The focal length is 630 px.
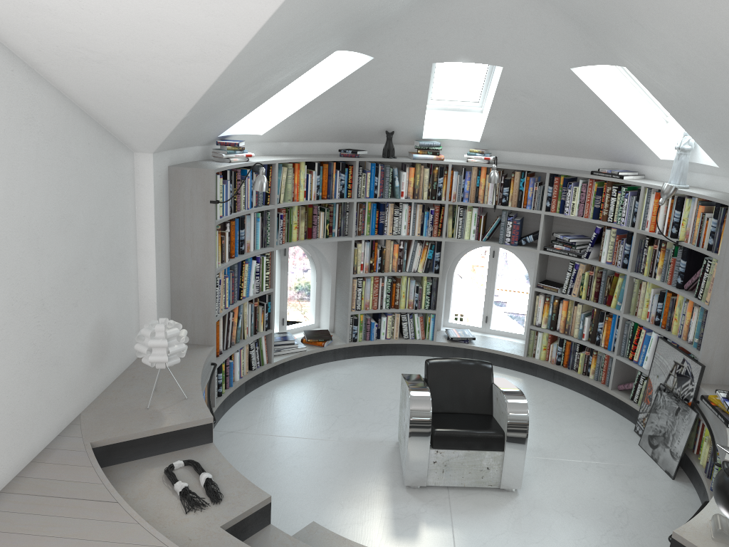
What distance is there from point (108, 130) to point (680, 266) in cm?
431

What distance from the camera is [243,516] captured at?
3244 mm

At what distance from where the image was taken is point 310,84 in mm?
5188

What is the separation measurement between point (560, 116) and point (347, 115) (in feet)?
6.18

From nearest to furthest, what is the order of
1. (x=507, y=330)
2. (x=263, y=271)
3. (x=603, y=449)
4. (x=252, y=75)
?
(x=252, y=75), (x=603, y=449), (x=263, y=271), (x=507, y=330)

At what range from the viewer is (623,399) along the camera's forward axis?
5.59 metres

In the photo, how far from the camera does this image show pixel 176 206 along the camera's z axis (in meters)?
4.64

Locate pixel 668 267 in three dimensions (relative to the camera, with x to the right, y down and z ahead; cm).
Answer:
(248, 11, 516)

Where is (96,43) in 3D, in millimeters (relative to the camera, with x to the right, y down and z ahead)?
(-1169, -918, 2751)

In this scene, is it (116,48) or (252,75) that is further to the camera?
(252,75)

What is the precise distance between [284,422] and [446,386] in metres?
1.40

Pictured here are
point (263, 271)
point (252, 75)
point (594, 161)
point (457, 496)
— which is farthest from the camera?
point (594, 161)

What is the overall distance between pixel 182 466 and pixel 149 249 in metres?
1.57

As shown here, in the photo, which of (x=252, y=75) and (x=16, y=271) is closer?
(x=16, y=271)

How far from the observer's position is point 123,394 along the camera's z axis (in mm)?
4035

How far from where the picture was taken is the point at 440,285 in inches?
255

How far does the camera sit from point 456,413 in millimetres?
4689

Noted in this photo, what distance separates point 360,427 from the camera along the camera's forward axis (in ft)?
16.9

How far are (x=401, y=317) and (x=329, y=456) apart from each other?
2.16 meters

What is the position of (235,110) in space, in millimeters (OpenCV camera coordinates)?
(-912, -1025, 4479)

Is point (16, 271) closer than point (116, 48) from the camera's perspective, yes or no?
No

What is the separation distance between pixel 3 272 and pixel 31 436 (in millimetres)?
922

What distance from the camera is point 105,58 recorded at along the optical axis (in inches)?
114
